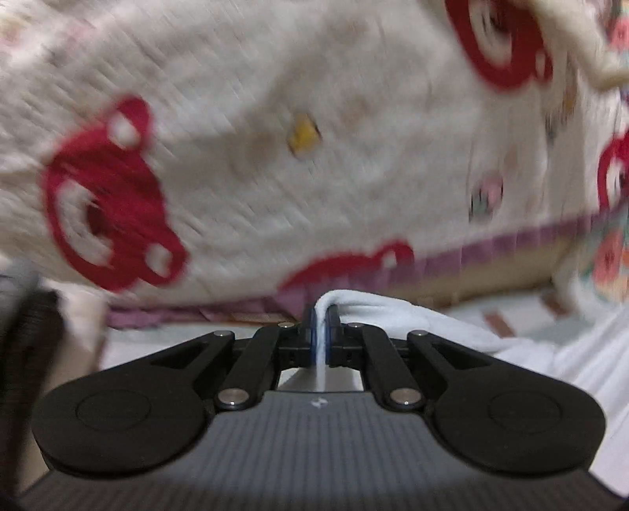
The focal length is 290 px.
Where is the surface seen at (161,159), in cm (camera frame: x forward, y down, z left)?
(28.4, -9.3, 17.3)

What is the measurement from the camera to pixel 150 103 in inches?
10.06

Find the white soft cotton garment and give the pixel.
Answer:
(416, 318)

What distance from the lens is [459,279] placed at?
17.60 inches

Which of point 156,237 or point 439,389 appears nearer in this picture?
point 439,389

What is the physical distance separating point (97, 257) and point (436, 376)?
41.1 centimetres

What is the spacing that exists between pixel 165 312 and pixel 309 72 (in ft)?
1.185

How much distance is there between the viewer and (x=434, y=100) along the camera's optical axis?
31.3 cm

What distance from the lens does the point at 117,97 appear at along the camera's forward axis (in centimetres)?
24.2

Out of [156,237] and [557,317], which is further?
[557,317]

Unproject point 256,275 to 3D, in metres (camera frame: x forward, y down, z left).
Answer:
(0.373, 0.041, 0.079)

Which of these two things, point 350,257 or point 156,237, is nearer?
point 156,237

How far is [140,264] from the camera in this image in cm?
33.2

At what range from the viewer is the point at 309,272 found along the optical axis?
38.7 centimetres

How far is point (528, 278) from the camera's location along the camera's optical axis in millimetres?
507

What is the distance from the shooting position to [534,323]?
0.417 m

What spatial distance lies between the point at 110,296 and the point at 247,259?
8.66 inches

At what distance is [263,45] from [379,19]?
5.44 inches
